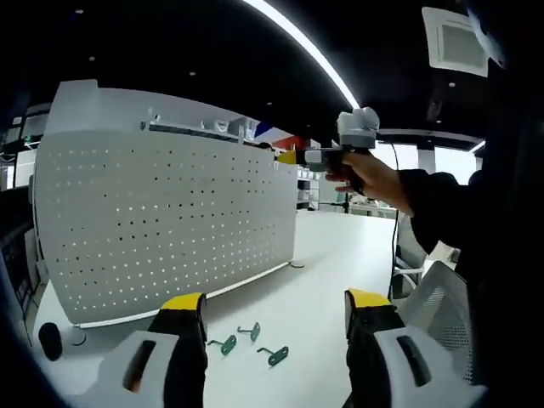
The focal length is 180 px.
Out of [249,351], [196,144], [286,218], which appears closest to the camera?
[249,351]

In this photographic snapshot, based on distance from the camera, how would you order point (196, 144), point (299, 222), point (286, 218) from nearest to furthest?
point (196, 144), point (286, 218), point (299, 222)

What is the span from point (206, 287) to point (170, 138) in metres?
0.34

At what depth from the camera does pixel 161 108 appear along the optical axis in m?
2.08

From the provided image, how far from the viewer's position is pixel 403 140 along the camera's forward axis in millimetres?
4166

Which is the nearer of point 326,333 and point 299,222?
point 326,333

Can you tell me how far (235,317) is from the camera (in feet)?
1.07

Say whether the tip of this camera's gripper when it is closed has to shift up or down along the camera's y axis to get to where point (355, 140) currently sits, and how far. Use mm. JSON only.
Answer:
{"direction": "up", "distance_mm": 162}

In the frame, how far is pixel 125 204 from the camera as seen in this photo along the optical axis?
234 mm

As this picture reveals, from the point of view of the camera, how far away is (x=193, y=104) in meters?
2.50

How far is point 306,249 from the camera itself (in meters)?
0.78

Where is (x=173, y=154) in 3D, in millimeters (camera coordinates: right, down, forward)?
(-192, -105, 295)

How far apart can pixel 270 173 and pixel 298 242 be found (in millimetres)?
474

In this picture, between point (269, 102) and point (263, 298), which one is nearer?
point (263, 298)

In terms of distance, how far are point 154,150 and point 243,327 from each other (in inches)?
14.84

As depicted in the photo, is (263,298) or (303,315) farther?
(263,298)

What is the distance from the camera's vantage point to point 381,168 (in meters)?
0.25

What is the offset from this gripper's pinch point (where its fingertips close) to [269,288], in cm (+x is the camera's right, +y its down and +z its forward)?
(-1.1, 16.4, 33.2)

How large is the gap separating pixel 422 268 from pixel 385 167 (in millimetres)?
1034

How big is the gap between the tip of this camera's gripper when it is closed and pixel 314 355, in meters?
0.23

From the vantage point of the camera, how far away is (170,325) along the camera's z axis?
6.3 centimetres

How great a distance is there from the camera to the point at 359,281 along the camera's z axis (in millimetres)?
475

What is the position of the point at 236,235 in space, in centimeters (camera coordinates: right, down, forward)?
(-9.3, 6.4, 43.8)

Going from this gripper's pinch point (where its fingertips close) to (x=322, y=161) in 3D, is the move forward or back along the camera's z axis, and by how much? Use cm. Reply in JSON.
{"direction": "forward", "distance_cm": 15.8}

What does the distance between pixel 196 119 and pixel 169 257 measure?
302.7 cm

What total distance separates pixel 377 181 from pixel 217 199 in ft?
1.06

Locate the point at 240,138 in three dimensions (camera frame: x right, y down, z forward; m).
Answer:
(-0.545, -1.169, 2.773)
